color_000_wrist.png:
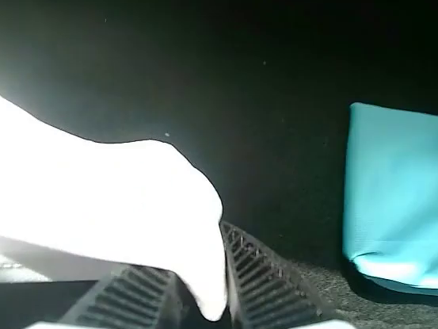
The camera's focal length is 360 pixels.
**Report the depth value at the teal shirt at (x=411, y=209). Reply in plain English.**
Roughly 254mm from the viewpoint.

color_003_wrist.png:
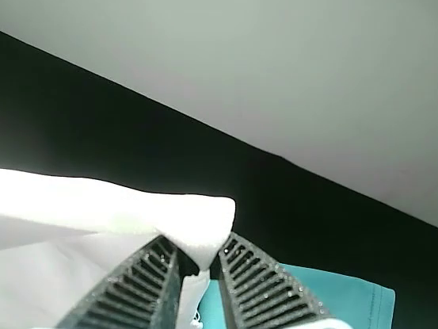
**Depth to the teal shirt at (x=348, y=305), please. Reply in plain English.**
Approximately 322mm.

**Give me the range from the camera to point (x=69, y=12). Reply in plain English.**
Depth: 356mm.

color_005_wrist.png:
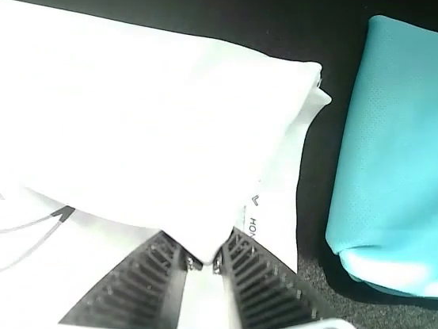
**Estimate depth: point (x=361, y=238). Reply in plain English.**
Roughly 173mm.

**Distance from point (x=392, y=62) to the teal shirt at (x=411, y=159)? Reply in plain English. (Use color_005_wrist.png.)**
Straight line: 53mm.

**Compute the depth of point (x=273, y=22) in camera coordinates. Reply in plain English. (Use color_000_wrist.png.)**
The depth is 311mm.

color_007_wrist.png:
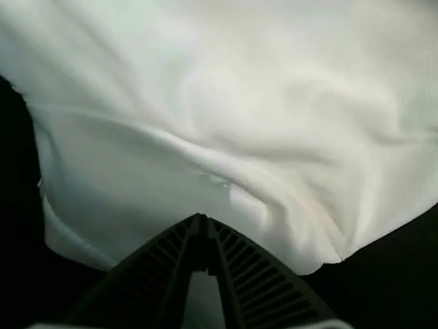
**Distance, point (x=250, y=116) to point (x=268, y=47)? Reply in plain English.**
My estimate is 28mm.

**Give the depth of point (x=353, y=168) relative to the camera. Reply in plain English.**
Estimated at 157mm.

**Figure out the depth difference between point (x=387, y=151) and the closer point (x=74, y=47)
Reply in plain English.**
About 21mm.

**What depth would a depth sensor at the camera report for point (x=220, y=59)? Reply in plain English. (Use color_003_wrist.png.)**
I'd say 347mm.

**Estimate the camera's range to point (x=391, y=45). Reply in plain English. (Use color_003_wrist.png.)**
Close to 290mm.

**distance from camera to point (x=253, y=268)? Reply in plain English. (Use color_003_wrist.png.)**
Point (x=253, y=268) sits about 103mm away.

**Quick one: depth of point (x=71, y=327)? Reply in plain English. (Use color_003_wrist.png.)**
The camera is 79mm from point (x=71, y=327).

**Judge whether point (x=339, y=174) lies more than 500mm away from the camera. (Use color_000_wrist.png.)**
No

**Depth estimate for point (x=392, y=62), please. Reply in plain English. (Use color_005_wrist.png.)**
194mm.

